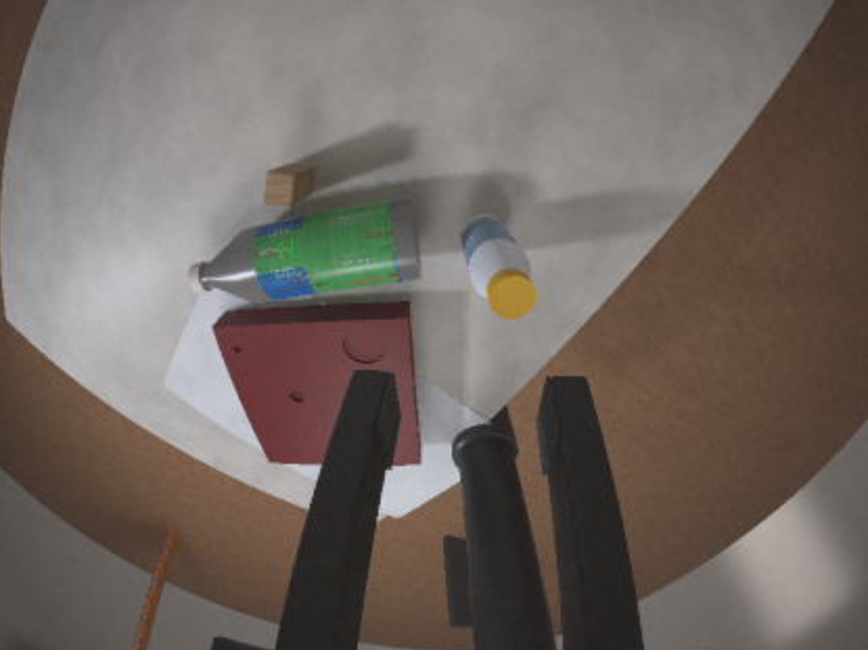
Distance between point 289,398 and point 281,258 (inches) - 7.1in
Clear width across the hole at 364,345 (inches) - 1.7in
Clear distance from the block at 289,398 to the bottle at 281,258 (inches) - 1.0in
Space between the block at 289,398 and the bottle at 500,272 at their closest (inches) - 3.0in
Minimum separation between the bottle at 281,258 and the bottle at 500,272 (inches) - 1.5in
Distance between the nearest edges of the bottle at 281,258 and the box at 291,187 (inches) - 0.5in
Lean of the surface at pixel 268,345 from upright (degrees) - 90°
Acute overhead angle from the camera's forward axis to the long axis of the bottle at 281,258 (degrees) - 85°
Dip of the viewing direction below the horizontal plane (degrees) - 60°
